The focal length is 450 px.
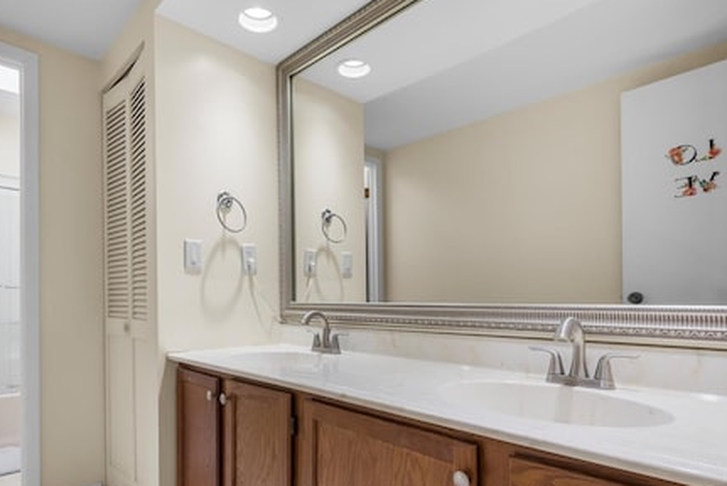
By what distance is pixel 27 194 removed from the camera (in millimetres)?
2004

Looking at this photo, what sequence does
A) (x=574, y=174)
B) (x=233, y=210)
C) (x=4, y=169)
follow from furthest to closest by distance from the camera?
(x=4, y=169) > (x=233, y=210) > (x=574, y=174)

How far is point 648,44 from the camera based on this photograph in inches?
49.8

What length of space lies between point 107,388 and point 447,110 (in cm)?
211

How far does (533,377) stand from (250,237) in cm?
134

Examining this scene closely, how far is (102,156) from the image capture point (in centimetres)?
231

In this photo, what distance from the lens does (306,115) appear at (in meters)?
2.17

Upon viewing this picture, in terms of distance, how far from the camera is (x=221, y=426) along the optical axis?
1459 mm

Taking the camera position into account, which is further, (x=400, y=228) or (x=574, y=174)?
(x=400, y=228)

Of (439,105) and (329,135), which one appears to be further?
(329,135)

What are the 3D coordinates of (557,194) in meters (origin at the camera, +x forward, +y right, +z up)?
(1.38, 0.55, 0.13)

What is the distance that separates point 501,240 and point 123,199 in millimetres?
1713

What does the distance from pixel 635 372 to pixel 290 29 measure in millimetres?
1809

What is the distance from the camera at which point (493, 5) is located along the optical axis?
1602 mm

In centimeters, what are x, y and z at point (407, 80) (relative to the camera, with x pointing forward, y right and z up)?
(182, 15, 61)

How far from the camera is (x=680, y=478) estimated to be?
628mm

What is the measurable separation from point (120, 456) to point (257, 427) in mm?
1210

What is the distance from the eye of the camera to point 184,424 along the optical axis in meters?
1.65

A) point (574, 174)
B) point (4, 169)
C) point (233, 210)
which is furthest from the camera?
point (4, 169)

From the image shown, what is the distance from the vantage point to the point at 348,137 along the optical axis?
2.00 m

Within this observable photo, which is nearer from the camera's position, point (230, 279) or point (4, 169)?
point (230, 279)

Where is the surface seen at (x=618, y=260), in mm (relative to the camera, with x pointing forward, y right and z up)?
(1255, 654, -56)

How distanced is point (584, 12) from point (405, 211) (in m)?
0.78
